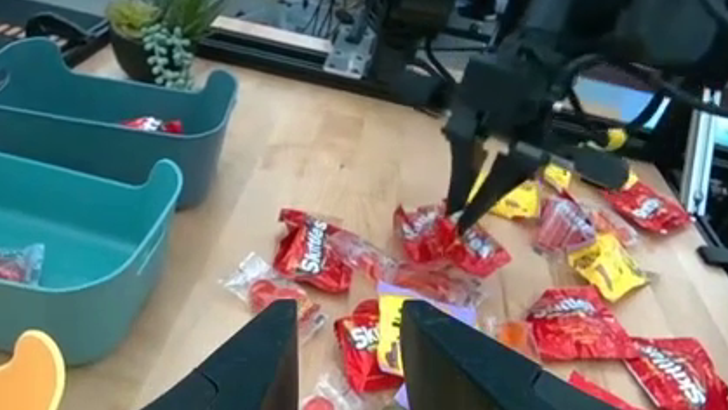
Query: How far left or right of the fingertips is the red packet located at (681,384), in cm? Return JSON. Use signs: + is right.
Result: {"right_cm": 25}
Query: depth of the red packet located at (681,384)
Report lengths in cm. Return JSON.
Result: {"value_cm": 39}
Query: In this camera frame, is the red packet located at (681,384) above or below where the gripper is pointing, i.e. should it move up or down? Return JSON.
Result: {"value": "down"}
